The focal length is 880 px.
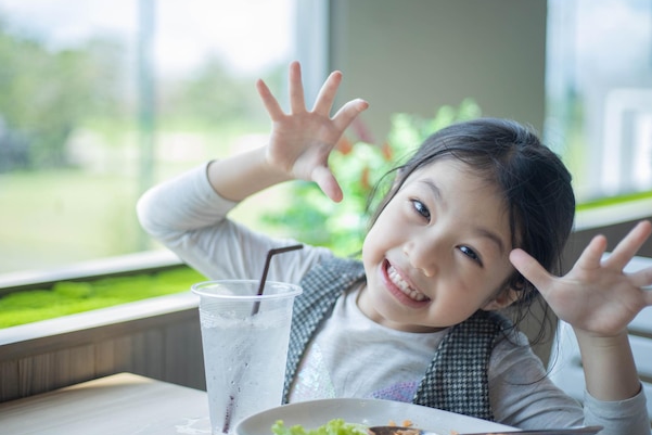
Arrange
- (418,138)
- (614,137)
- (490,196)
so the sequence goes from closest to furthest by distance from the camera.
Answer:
(490,196), (418,138), (614,137)

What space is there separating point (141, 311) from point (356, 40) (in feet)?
7.08

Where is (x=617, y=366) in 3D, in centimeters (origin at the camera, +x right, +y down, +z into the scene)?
(37, 19, 113)

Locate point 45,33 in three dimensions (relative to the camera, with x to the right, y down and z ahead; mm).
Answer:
(-913, -600, 2877)

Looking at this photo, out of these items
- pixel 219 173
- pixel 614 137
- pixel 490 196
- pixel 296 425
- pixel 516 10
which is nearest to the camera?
pixel 296 425

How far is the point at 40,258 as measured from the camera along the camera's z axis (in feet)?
9.71

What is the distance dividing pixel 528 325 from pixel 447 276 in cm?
109

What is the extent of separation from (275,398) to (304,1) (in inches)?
103

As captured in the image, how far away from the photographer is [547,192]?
1333 mm

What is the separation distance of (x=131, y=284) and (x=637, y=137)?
4.91 meters

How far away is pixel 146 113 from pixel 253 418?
232 cm

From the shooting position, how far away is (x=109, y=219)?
313cm

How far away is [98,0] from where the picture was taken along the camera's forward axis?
2994mm

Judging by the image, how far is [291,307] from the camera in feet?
3.75

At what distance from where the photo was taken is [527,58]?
4.40m

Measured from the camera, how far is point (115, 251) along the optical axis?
3.15m

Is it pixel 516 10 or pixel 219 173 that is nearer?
pixel 219 173

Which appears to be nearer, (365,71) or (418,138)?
(418,138)

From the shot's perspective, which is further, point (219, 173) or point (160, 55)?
point (160, 55)

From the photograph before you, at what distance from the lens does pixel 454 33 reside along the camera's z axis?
3924 millimetres

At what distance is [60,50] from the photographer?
2924mm

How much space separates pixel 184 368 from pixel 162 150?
5.62 ft

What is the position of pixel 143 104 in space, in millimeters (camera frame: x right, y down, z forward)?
(-657, -407, 3191)
